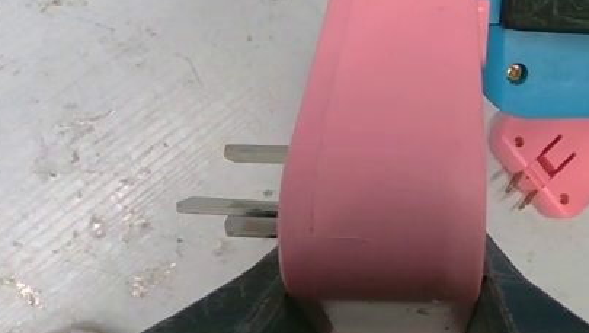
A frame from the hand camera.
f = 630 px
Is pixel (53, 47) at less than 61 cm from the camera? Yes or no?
Yes

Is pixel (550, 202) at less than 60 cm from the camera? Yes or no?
Yes

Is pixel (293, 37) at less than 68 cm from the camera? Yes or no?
Yes

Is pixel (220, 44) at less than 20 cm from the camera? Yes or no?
No

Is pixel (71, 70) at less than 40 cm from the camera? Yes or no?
Yes

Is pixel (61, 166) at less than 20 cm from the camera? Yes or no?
No

